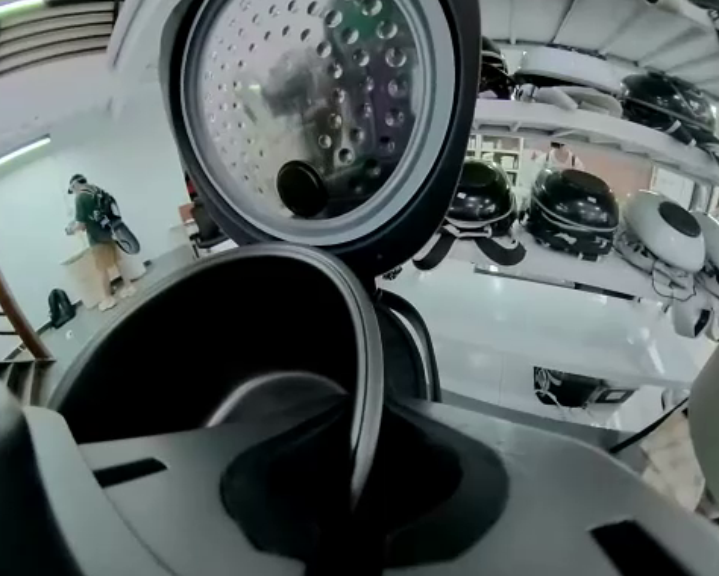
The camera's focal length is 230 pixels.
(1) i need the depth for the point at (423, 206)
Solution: approx. 13.9 cm
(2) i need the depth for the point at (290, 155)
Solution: approx. 15.6 cm
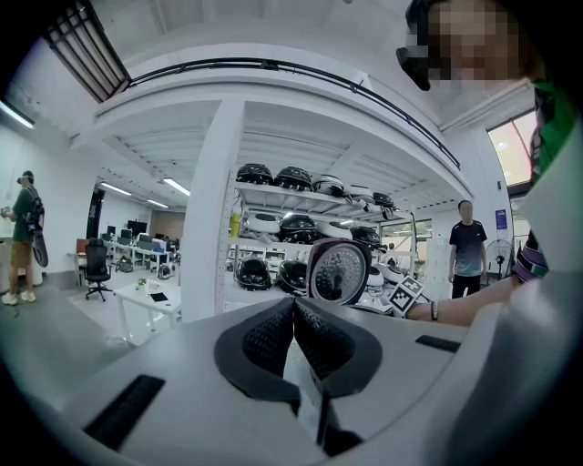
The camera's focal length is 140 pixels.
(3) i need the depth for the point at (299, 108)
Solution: approx. 101.2 cm
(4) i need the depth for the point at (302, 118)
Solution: approx. 114.1 cm
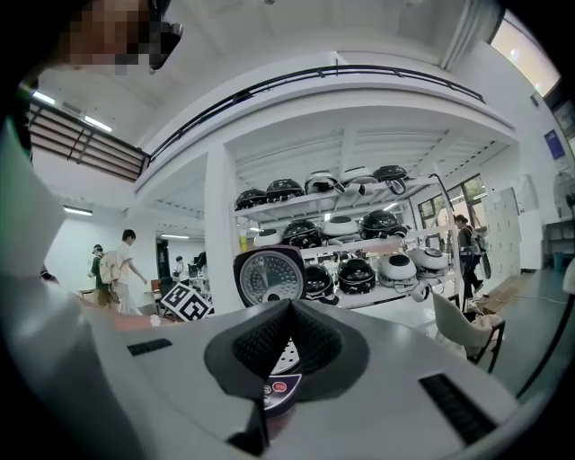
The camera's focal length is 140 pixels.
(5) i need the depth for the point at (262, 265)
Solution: approx. 48.2 cm
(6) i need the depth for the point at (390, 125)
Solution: approx. 130.9 cm
